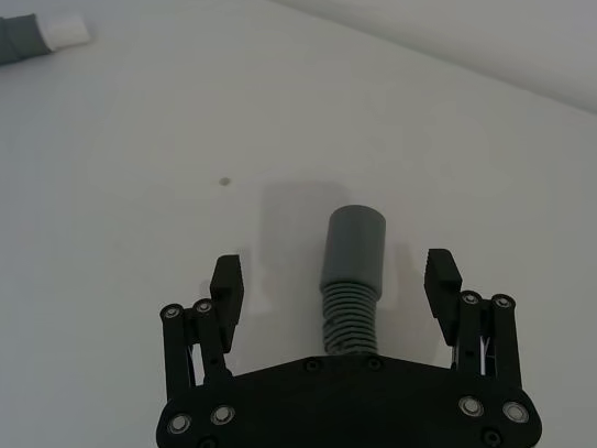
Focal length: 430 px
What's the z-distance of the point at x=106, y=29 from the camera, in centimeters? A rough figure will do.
30
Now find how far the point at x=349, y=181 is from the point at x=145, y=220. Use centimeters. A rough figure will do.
11
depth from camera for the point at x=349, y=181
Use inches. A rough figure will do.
9
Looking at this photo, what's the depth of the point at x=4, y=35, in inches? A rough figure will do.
11
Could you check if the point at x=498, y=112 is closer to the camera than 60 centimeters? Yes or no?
Yes.
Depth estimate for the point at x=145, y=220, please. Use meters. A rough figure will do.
0.22
